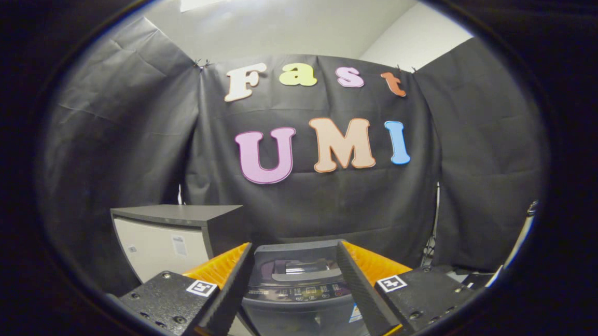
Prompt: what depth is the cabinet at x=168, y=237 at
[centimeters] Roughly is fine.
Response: 28 cm

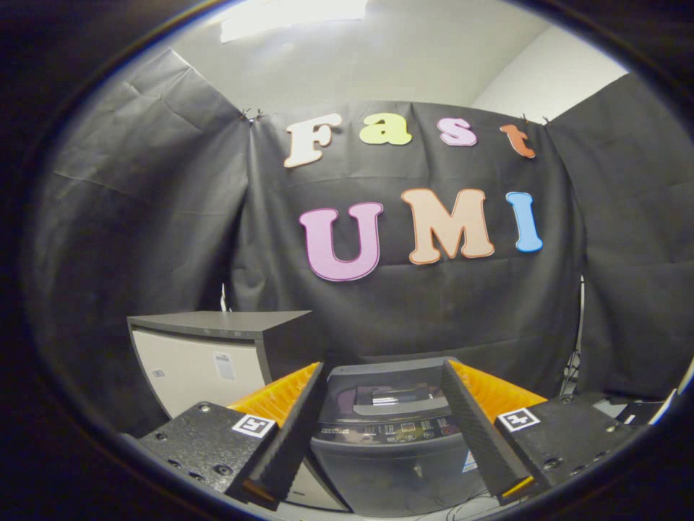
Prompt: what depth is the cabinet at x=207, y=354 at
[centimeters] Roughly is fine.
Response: 34 cm

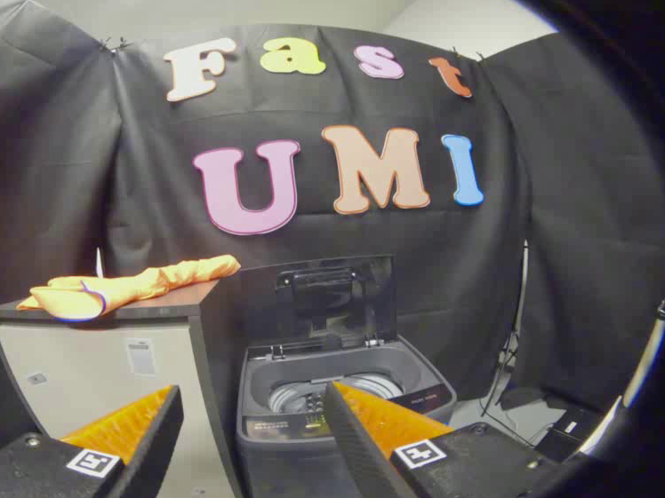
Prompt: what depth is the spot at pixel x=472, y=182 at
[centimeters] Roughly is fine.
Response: 94 cm

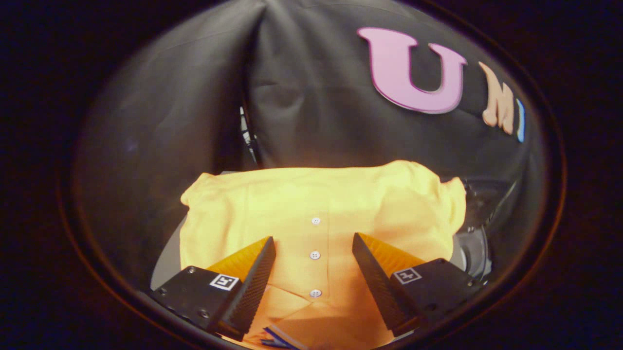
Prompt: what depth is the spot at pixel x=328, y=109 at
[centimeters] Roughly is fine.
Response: 38 cm

